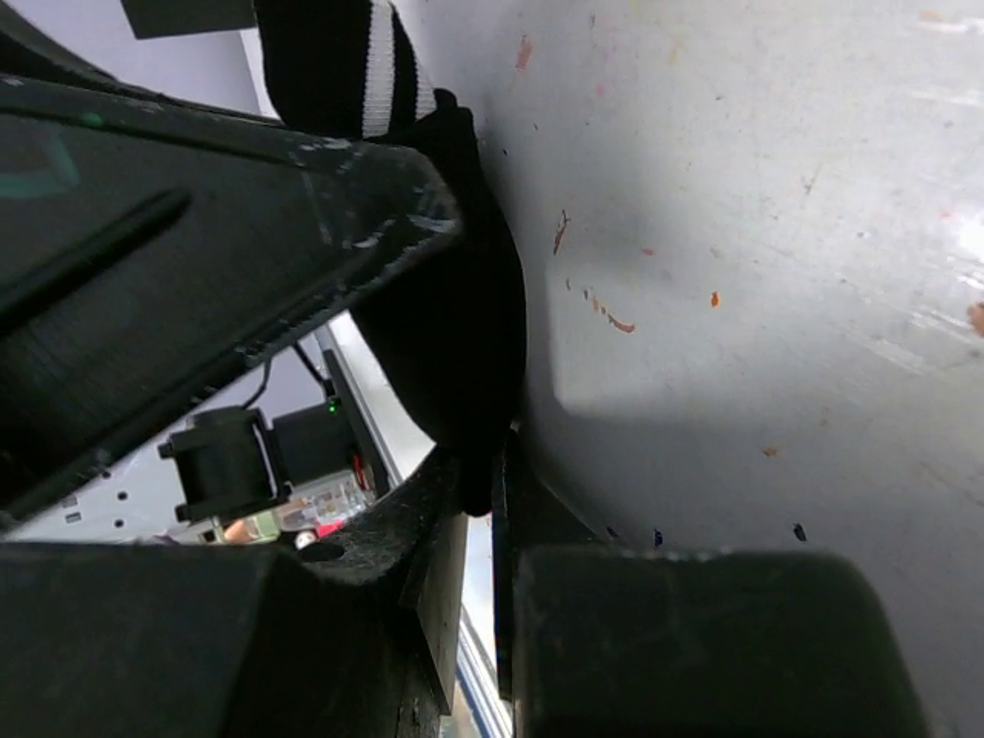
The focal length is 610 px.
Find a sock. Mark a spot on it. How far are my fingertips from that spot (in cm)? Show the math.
Where the fingertips would meet: at (482, 441), depth ~ 14.9 cm
Sock: at (349, 54), depth ~ 9.3 cm
Ahead = object depth - fingertip depth = 9.3 - 14.9 = -5.6 cm
Right of the fingertips ~ -1.9 cm
Down from the fingertips ~ -6.7 cm
Straight-line distance = sqrt(ahead**2 + right**2 + down**2) = sqrt((-5.6)**2 + (-1.9)**2 + (-6.7)**2) = 8.9 cm
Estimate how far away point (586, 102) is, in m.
0.079
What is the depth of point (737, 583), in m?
0.032
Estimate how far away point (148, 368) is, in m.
0.084
